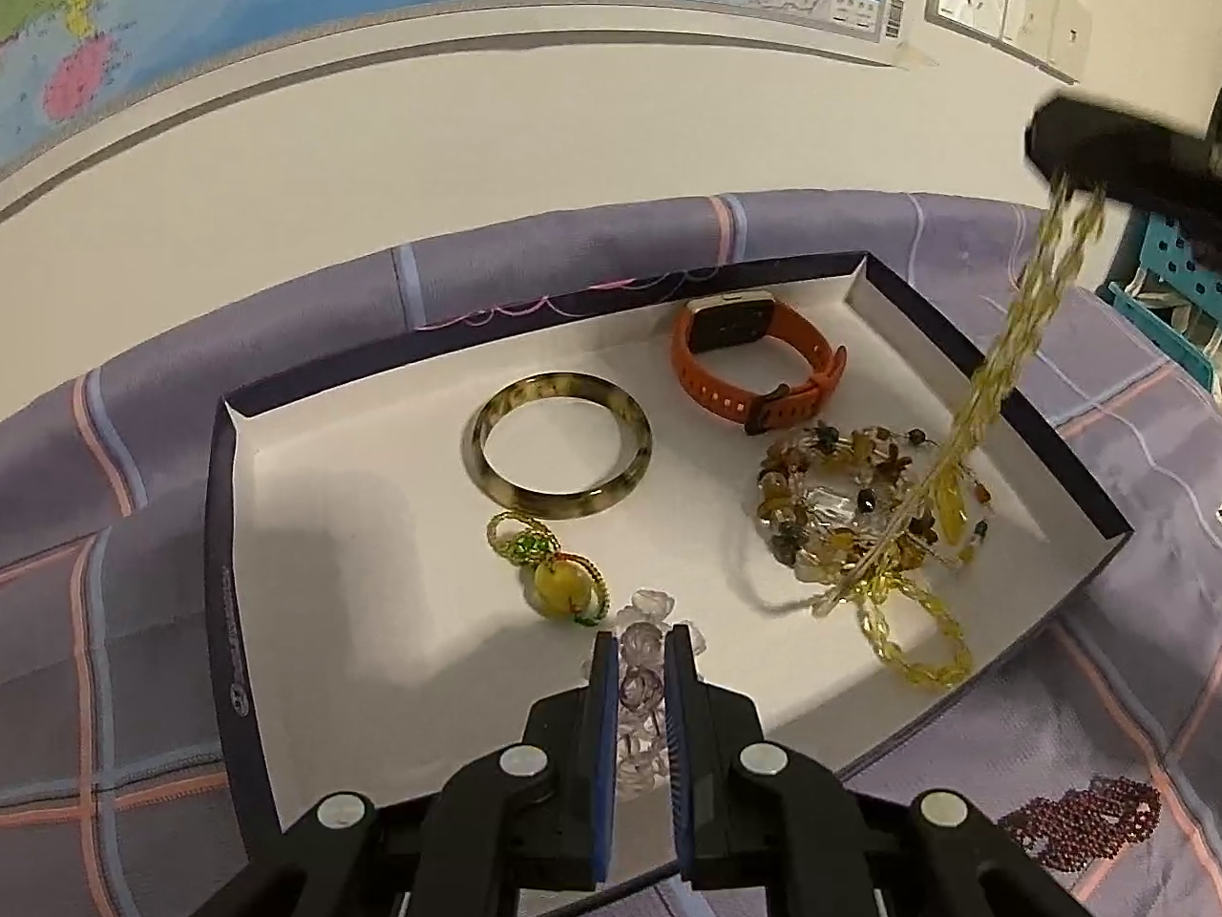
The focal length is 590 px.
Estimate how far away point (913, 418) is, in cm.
23.3
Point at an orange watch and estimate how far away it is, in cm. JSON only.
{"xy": [731, 319], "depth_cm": 23.5}
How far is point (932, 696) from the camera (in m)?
0.16
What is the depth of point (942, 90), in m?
0.29
